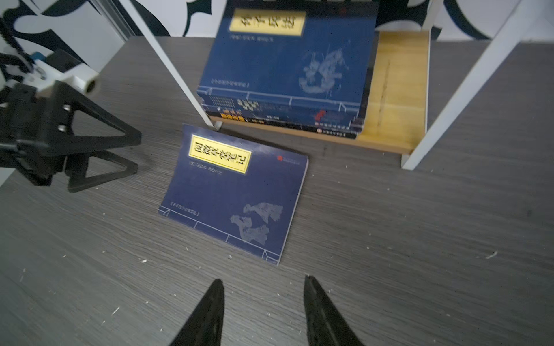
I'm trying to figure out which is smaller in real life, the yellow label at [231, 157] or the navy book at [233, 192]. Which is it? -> the yellow label
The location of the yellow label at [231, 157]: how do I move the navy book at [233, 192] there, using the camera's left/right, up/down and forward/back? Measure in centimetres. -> left: 0.5 cm, up: 4.5 cm, forward: 1.3 cm
